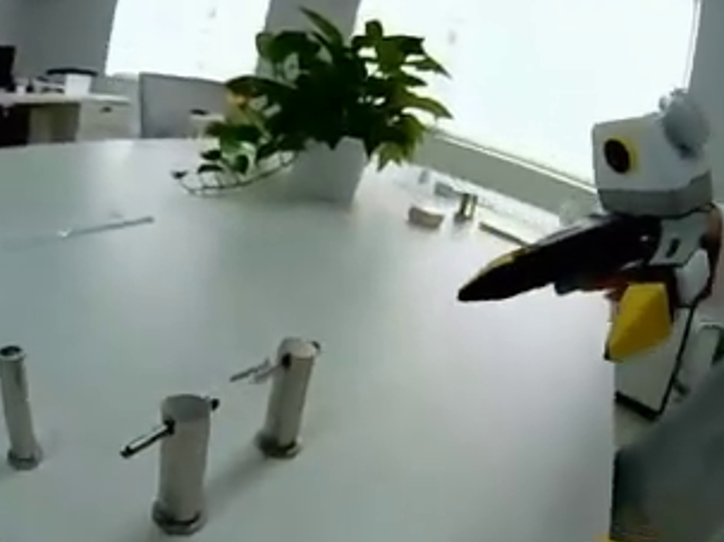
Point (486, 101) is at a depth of 244.6cm.
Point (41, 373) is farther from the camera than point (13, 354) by 8.4cm.
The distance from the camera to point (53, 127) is 290.3cm.
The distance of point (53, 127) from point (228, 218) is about 305.5cm.
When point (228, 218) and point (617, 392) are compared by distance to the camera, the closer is point (228, 218).
